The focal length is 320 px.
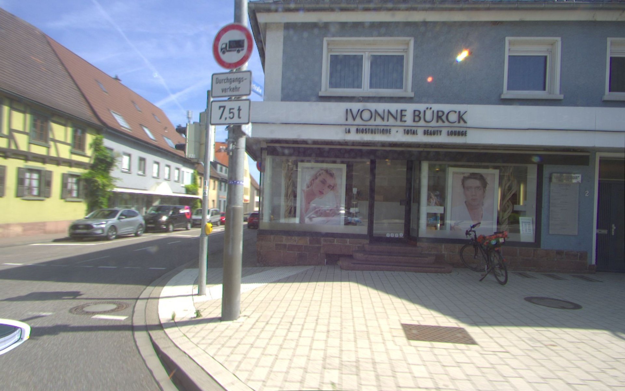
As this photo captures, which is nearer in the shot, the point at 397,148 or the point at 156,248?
the point at 397,148

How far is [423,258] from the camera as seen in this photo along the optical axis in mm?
7584

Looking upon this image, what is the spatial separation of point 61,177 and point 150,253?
35.5ft

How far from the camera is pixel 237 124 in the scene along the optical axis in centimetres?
434

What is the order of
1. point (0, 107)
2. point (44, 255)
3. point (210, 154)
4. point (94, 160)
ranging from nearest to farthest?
point (210, 154) → point (44, 255) → point (0, 107) → point (94, 160)

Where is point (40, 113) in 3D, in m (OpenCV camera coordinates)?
(-13.73, -4.27, 16.12)

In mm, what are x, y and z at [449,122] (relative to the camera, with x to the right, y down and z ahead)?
(2978, -1663, 6996)

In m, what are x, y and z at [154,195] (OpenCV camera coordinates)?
(-14.05, -0.46, 28.26)

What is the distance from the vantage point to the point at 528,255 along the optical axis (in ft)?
25.3

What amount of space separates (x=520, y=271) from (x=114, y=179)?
22749 millimetres

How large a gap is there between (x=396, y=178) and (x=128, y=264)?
9.07 m

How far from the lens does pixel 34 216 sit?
637 inches

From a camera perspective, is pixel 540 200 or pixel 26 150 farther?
pixel 26 150

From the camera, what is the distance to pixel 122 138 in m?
22.6

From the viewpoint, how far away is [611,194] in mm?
7701

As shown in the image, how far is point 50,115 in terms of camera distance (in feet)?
54.8

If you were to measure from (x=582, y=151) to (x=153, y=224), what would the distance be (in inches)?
802

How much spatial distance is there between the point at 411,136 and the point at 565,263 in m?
4.78

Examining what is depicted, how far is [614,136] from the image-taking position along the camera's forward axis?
21.6 ft

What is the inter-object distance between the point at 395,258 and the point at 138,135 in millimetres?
22444

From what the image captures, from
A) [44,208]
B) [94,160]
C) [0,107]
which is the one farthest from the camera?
[94,160]

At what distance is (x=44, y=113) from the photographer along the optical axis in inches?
641

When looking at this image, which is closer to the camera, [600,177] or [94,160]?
[600,177]
